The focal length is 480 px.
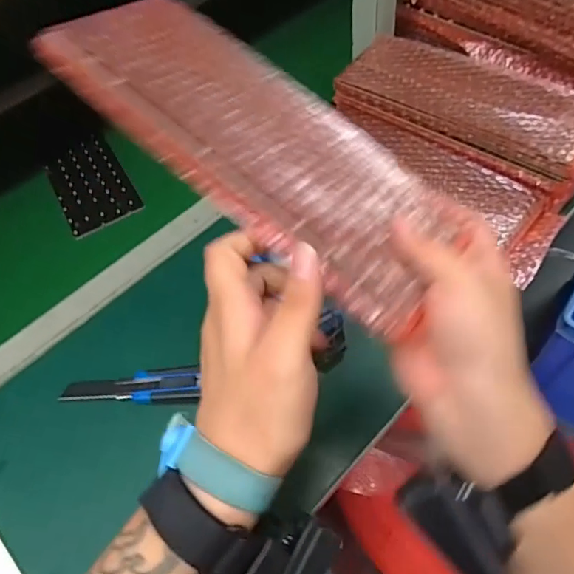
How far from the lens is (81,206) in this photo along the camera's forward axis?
24.85 inches

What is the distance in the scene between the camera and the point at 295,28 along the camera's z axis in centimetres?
88.6

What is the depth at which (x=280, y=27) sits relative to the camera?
89.1 cm

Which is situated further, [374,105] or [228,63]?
[374,105]

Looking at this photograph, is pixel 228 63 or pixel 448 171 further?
pixel 448 171

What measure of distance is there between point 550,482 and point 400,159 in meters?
0.382

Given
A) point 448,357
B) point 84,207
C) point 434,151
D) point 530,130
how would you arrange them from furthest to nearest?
point 84,207 > point 434,151 > point 530,130 > point 448,357

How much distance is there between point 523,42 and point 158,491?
0.625 metres

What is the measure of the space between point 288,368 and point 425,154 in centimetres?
40.8

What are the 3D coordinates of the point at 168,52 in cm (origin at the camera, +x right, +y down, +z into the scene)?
(-7.9, -15.6, 32.1)

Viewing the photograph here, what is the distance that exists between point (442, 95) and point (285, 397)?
44.6 cm

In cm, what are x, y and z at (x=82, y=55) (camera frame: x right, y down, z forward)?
(-12.7, -14.4, 30.1)

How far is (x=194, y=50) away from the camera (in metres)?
0.329

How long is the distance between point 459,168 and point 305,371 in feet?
1.281

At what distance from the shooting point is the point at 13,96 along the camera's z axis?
80.8 cm

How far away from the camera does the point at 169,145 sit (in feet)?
0.947

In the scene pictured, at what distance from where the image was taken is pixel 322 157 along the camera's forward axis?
1.006 ft

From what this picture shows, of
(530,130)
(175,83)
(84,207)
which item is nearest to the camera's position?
(175,83)

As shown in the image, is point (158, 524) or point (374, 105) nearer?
point (158, 524)

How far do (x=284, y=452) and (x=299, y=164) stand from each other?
0.169m

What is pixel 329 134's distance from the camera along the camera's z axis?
322 millimetres

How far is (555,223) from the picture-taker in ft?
1.627

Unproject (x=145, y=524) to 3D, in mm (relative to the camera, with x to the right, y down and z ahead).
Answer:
(-68, 114, 234)
